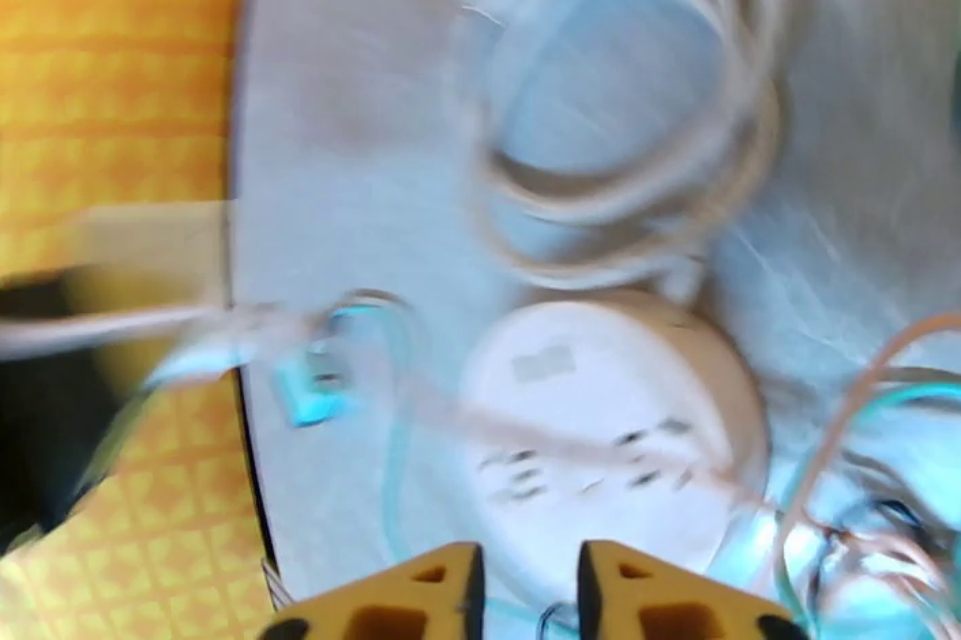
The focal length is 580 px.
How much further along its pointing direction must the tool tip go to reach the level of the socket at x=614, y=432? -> Around 0.057 metres to go.
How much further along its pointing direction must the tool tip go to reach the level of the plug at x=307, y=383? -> Around 0.172 metres to go.
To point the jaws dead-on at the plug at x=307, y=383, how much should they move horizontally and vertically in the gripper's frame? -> Move the gripper 0.124 metres left and 0.111 metres down.
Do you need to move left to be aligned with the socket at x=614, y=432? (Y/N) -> N
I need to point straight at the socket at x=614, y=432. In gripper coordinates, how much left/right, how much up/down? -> Move 0.021 metres right and 0.029 metres down.
